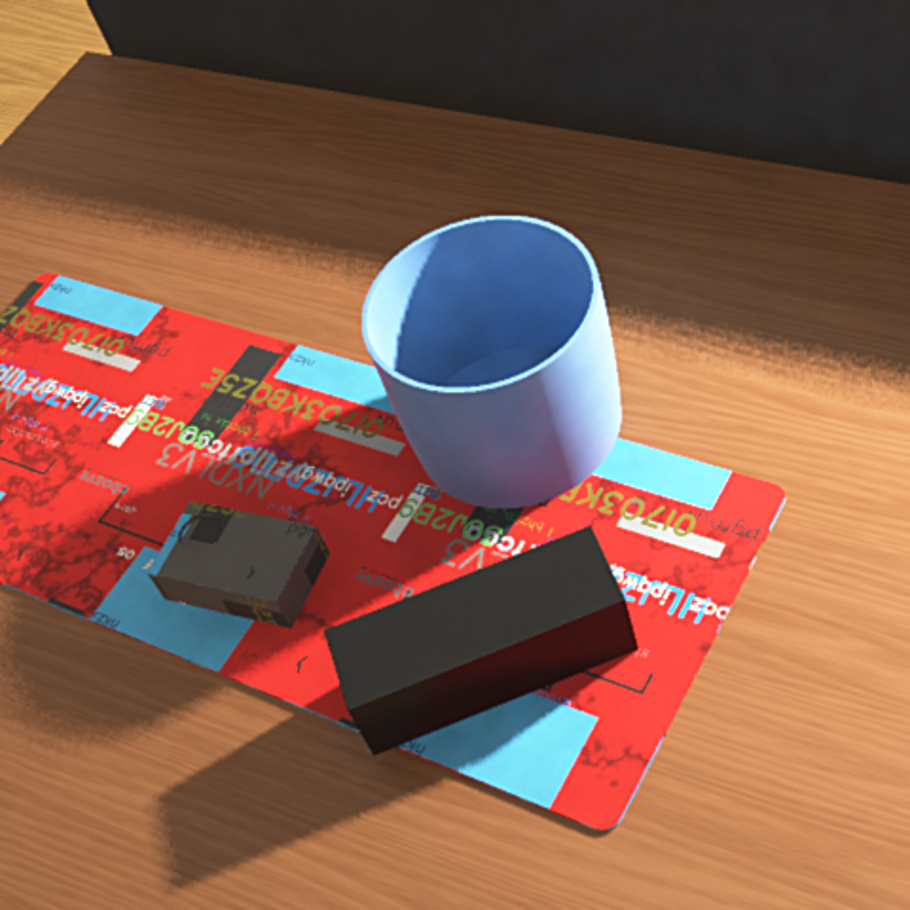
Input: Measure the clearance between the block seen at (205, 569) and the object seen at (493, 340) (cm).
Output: 8.3
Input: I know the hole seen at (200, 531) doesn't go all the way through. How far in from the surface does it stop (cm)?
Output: 0.4
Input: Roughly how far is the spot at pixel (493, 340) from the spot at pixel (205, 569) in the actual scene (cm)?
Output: 26.4
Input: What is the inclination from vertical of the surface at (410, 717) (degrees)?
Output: 0
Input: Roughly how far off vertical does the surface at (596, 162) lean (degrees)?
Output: 90
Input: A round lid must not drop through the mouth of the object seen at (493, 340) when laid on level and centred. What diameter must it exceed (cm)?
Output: 14.8
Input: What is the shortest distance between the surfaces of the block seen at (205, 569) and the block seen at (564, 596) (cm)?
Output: 6.0
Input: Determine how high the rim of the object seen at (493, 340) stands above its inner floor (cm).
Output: 12.2
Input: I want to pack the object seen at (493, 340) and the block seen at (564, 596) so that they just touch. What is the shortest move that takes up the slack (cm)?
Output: 7.1
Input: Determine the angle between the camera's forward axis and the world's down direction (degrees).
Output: 41
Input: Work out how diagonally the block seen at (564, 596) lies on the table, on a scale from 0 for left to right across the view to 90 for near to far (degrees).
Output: 17
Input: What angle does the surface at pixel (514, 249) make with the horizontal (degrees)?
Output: 90
